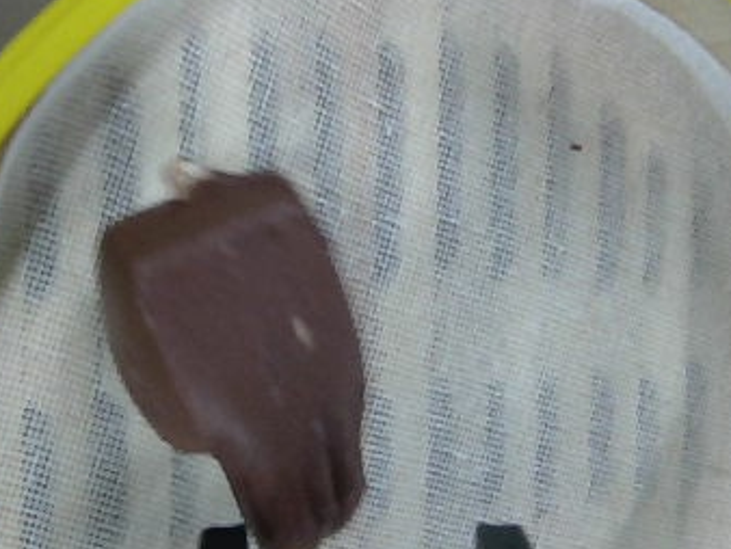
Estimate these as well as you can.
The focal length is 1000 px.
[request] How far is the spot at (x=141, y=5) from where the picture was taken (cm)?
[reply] Approx. 17.2 centimeters
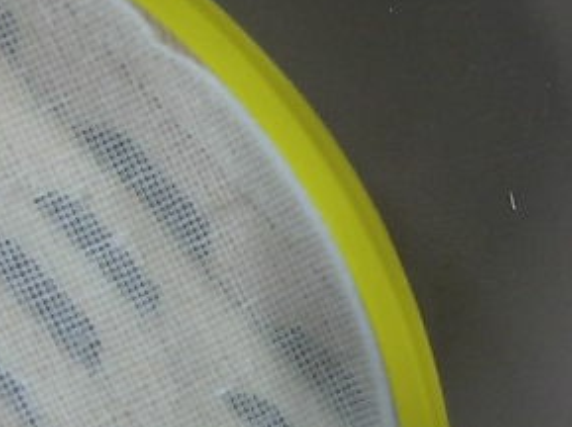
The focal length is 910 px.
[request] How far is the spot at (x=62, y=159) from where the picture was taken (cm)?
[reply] Approx. 18.2 centimeters
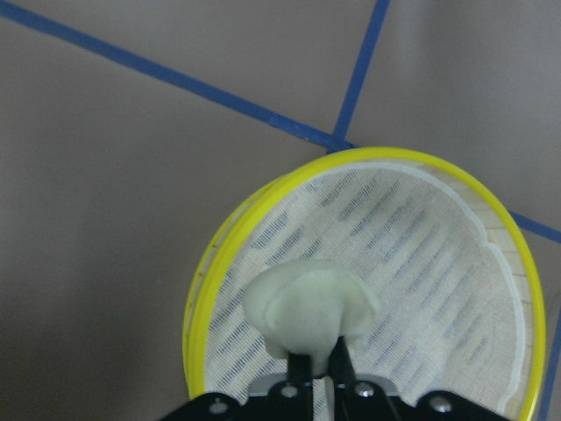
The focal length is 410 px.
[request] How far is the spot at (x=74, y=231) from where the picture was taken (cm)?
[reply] Approx. 23.6 centimeters
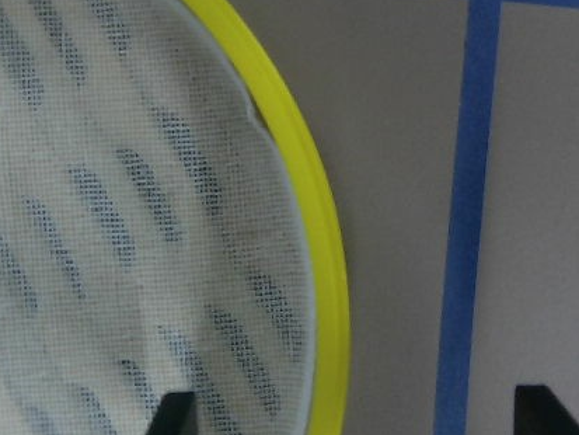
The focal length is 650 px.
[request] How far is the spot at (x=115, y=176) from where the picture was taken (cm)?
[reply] Approx. 18.8 centimeters
